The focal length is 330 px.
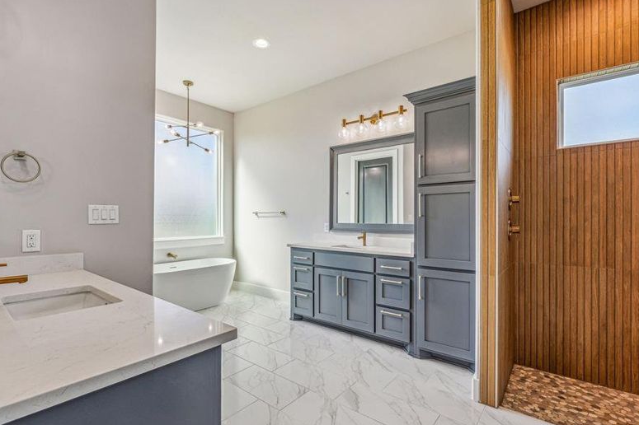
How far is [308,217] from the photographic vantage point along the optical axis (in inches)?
166

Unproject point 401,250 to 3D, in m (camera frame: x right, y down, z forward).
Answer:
(0.75, 0.36, 3.03)

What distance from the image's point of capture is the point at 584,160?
240cm

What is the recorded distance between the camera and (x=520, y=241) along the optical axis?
265 cm

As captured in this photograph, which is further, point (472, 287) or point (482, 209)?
point (472, 287)

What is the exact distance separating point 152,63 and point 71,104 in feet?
1.87

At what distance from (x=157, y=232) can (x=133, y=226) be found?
2582 millimetres

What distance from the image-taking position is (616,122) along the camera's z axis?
232 cm

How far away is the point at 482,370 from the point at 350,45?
119 inches

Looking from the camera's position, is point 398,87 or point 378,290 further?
point 398,87

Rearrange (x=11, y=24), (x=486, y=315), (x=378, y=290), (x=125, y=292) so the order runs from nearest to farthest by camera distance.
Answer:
(x=125, y=292)
(x=11, y=24)
(x=486, y=315)
(x=378, y=290)

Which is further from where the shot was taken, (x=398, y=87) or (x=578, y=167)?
(x=398, y=87)

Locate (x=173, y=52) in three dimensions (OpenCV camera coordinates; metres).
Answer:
(-1.51, -1.65, 3.36)

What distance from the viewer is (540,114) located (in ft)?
8.46

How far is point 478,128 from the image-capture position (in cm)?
207

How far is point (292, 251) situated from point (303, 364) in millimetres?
1398

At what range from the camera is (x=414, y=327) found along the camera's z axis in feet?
8.89

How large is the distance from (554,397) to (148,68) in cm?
336

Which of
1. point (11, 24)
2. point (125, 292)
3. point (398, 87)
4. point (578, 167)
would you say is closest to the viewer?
point (125, 292)

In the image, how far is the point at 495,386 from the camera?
1.97 m

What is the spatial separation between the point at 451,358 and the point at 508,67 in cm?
223

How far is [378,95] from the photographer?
363 centimetres

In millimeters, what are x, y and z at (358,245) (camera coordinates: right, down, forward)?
(435, 374, 3697)
